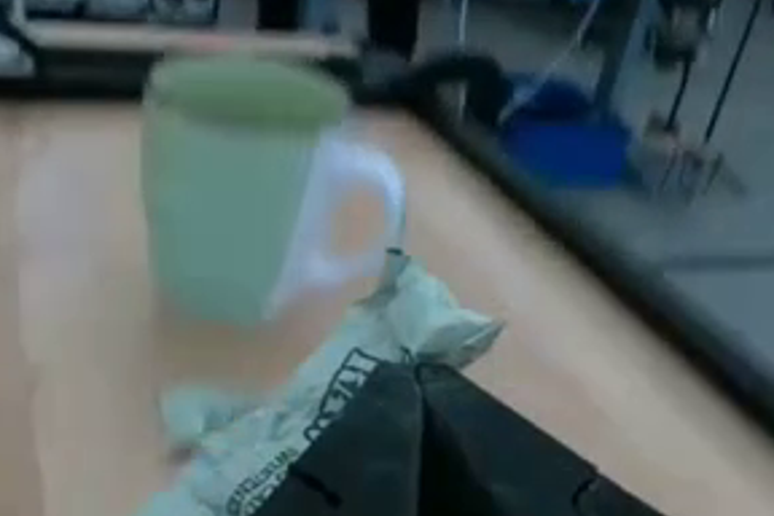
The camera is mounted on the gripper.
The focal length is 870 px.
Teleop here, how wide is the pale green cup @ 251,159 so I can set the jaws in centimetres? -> Close to 10.6 cm.
